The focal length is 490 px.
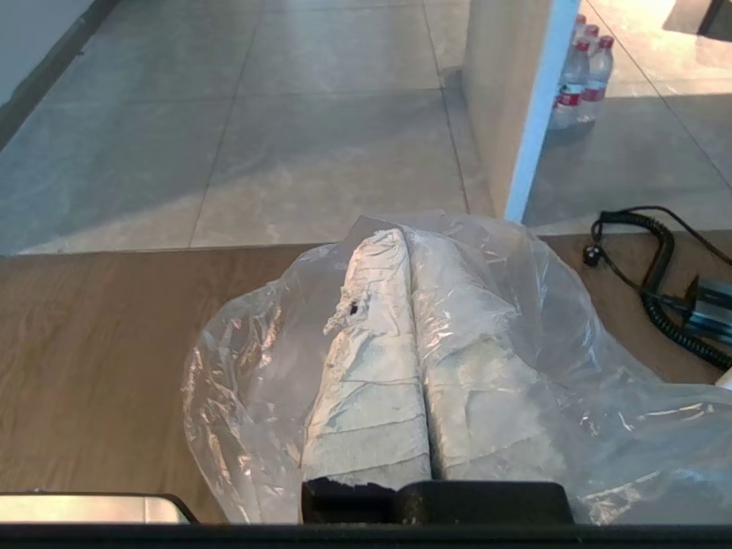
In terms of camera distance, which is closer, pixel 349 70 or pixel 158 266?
pixel 158 266

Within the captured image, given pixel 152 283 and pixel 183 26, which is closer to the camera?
pixel 152 283

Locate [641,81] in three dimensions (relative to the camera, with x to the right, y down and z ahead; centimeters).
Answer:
(80.7, -56.7, 142.9)

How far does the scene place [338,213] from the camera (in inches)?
43.01

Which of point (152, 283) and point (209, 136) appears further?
point (209, 136)

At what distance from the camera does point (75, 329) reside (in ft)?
2.991

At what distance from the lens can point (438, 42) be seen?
5.300ft

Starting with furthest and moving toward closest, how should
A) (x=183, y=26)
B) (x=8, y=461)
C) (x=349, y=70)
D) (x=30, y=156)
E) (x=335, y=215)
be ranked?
(x=183, y=26) → (x=349, y=70) → (x=30, y=156) → (x=335, y=215) → (x=8, y=461)

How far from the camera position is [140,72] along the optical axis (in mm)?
1549

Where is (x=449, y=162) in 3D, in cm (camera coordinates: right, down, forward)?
(20.2, -27.3, 119.9)

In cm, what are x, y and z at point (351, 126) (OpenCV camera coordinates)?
(-4.0, -39.8, 131.5)

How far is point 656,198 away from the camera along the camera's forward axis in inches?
43.26

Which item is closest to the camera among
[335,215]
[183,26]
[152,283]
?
[152,283]

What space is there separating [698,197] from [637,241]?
22.4cm

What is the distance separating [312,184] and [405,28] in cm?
87.1

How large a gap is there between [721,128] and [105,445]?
1.572 metres

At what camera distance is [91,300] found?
954 millimetres

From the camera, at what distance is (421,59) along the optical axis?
1542 mm

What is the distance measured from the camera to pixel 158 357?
868mm

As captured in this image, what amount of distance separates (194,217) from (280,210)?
19.6cm

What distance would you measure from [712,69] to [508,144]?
3.210 ft

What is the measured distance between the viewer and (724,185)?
1124 millimetres

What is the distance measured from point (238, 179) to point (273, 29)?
0.841 meters
